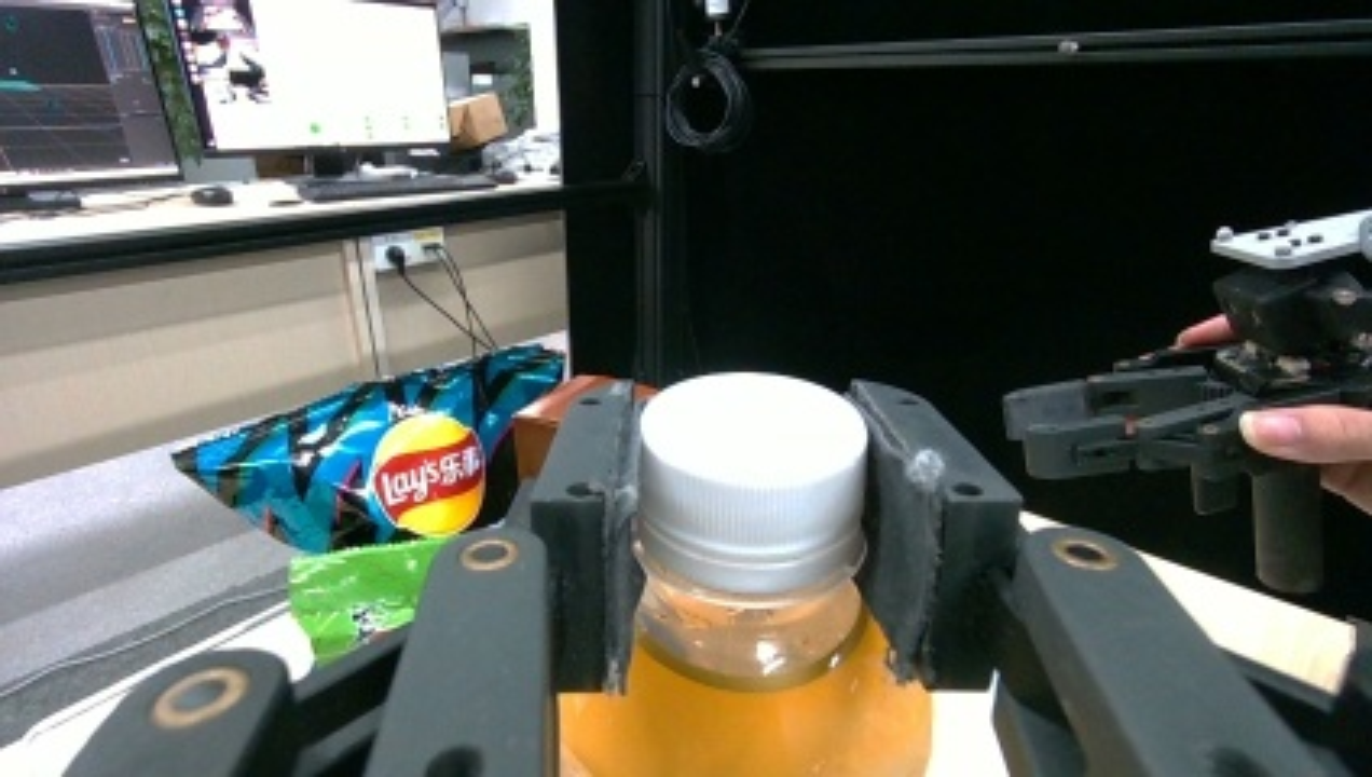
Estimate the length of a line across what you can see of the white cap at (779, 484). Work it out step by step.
Real size: about 2.5 cm
Edge pixels: (643, 480), (863, 487)
Size in the image = sqrt((863 - 643)^2 + (487 - 480)^2) = 220 px
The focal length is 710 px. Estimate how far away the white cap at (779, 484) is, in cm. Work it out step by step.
Distance = focal length * real size / size in the image = 710 * 2.5 / 220 = 8.1 cm
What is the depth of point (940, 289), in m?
1.221
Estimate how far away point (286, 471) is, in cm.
29.5
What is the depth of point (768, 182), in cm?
137.0
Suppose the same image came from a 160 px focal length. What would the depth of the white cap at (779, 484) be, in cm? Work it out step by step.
Distance = focal length * real size / size in the image = 160 * 2.5 / 220 = 1.8 cm
